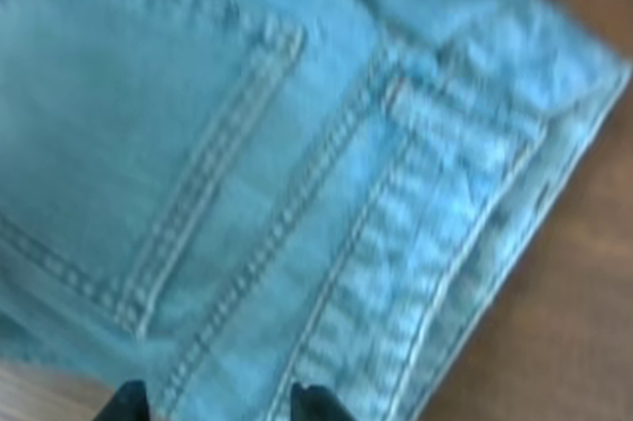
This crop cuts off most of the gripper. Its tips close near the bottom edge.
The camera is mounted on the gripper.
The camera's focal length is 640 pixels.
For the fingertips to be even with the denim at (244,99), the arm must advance 16 centimeters.
